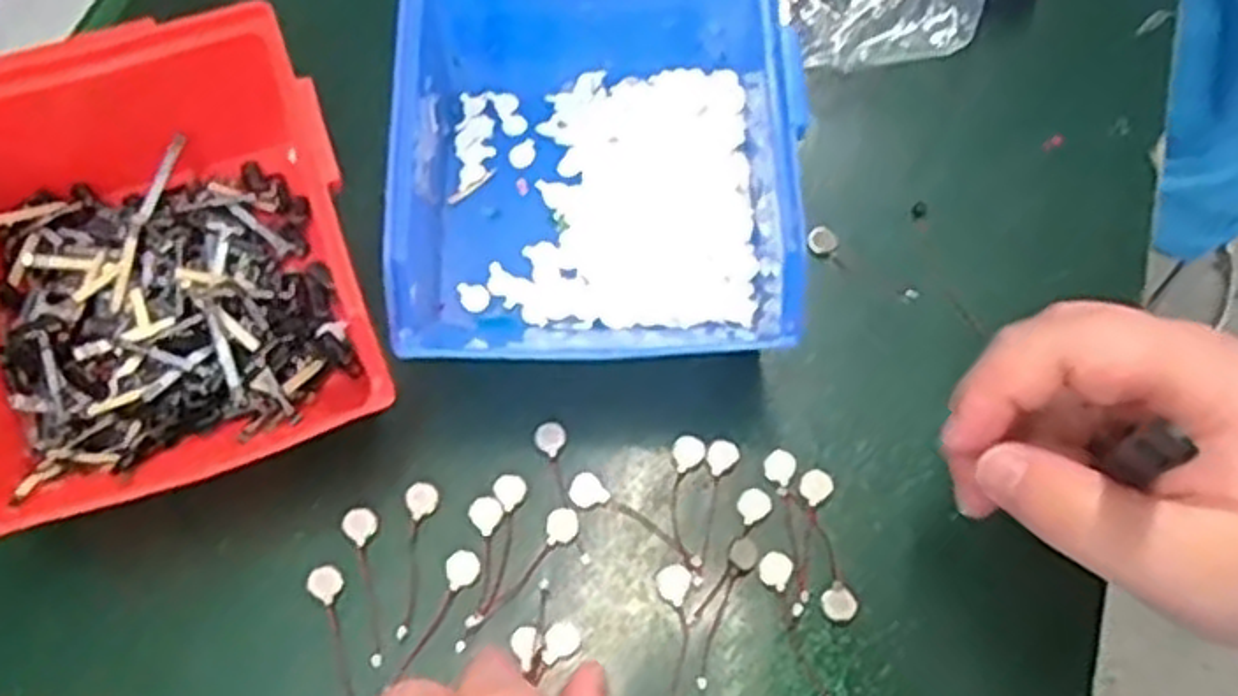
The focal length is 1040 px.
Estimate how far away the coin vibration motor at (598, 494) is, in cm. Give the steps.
Endpoints: (568, 493), (701, 567)
Actual size ≈ 4.7 cm
Size in the image = sqrt((701 - 568)^2 + (567 - 493)^2) = 152 px
Depth = focal length * actual size / size in the image = 1040 * 4.7 / 152 = 32.2 cm
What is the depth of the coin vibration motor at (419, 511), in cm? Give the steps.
Endpoints: (418, 482), (408, 635)
Actual size ≈ 4.6 cm
Size in the image = sqrt((418 - 408)^2 + (635 - 482)^2) = 153 px
Depth = focal length * actual size / size in the image = 1040 * 4.6 / 153 = 31.3 cm
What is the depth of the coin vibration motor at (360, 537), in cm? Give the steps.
Endpoints: (366, 507), (370, 664)
Actual size ≈ 4.7 cm
Size in the image = sqrt((370 - 366)^2 + (664 - 507)^2) = 157 px
Depth = focal length * actual size / size in the image = 1040 * 4.7 / 157 = 31.1 cm
